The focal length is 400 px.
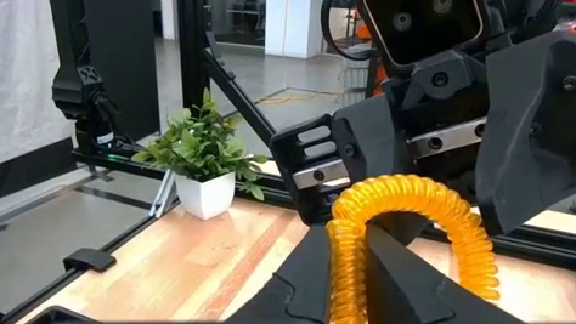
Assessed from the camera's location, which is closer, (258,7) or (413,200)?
(413,200)

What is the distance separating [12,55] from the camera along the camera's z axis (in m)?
2.182

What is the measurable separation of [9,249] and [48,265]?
27.1 centimetres

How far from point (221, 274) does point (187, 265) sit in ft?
0.159

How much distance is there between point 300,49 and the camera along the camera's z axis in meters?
5.157

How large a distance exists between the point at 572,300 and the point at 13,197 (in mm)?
2639

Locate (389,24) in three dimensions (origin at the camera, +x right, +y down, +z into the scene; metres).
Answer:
(0.046, -0.063, 0.179)

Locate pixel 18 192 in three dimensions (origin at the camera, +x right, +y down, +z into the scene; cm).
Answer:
(-155.4, 17.8, 231.7)

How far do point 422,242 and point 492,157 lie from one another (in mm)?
483

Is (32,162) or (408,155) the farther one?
(32,162)

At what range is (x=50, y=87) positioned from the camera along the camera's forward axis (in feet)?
7.854

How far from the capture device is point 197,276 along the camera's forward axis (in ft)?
1.564

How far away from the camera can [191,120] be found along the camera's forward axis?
56.4 cm

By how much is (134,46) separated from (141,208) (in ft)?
3.763

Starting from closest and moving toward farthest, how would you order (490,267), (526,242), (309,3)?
(490,267)
(526,242)
(309,3)

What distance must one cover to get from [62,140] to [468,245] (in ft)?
9.277

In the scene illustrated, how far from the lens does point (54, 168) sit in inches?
98.40

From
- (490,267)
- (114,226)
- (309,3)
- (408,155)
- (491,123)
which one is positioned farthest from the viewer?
(309,3)

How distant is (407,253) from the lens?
8.4 centimetres

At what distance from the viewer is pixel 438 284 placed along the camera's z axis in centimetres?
6.8

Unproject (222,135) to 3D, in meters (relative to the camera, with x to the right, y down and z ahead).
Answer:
(-0.094, -0.038, 0.580)

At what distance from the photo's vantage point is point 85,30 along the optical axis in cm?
72.0

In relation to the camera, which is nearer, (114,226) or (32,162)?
(114,226)
